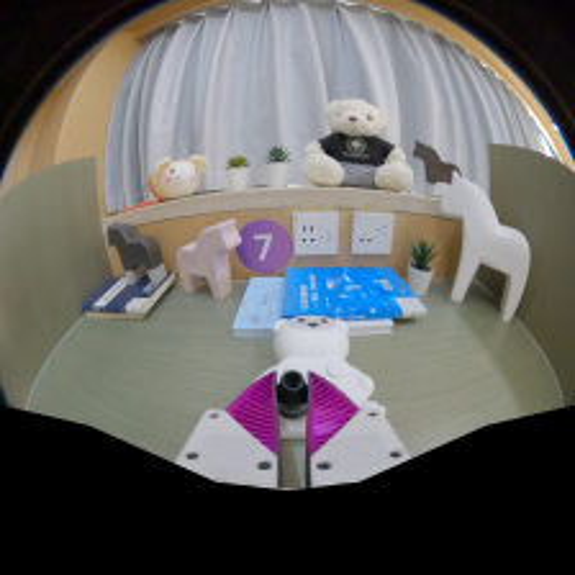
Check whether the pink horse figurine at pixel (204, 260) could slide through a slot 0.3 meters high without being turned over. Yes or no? yes
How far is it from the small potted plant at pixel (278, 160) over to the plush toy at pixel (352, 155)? approx 0.170 meters
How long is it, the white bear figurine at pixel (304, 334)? About 0.081 meters.
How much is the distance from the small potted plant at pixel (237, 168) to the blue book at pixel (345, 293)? About 0.400 meters.
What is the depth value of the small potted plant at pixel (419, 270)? Its depth is about 0.412 meters.
